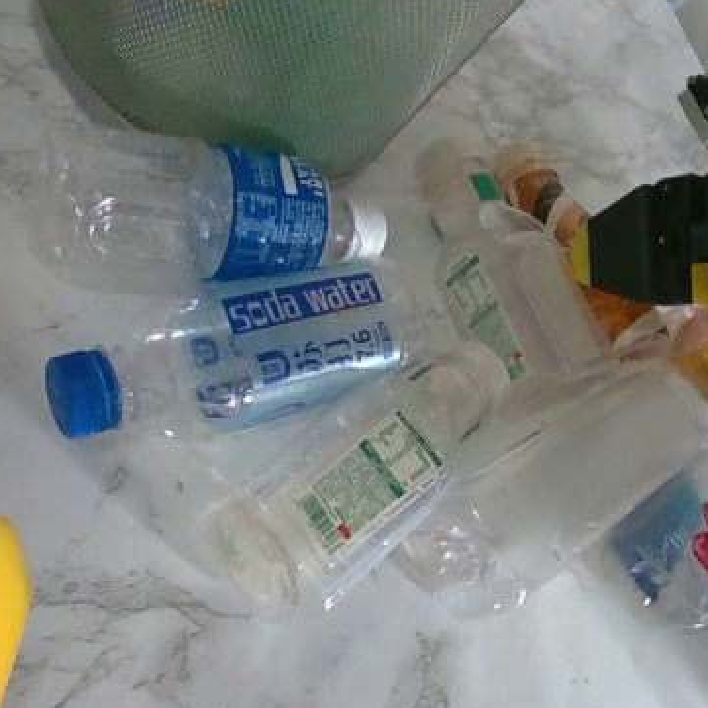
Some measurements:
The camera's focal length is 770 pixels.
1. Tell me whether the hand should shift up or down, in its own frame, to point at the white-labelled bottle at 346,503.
down
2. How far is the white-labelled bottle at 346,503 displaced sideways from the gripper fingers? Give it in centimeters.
1.7 centimeters to the left
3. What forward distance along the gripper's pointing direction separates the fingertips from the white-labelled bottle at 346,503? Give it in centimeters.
15.0 centimeters
